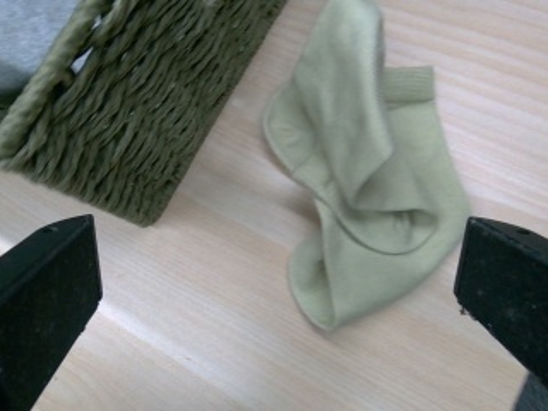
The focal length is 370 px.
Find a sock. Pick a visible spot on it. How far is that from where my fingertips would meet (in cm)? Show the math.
Where the fingertips would meet: at (273, 227), depth ≈ 11.2 cm
Sock: at (355, 131), depth ≈ 17.8 cm
Forward = object depth − fingertip depth = 17.8 − 11.2 = 6.6 cm
Right of the fingertips ≈ 4.4 cm
Down from the fingertips ≈ -4.2 cm
Distance = √(forward² + right² + down²) = √(6.6² + 4.4² + (-4.2)²) = 9.0 cm
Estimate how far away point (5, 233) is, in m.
0.228
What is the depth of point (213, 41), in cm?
16.9
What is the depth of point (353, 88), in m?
0.174
